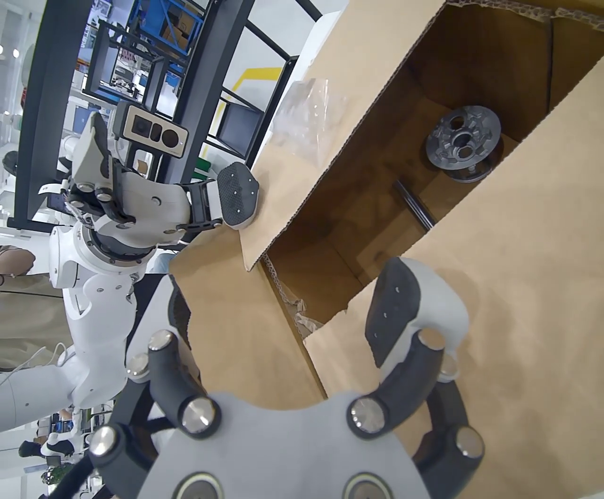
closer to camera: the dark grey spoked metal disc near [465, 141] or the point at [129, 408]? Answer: point at [129, 408]
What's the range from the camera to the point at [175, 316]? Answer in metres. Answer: 0.088
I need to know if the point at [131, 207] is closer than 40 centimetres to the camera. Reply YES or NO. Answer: YES
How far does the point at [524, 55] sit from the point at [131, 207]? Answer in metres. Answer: 0.290
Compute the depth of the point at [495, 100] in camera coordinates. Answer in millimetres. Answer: 174
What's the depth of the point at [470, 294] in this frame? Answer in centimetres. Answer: 9.8
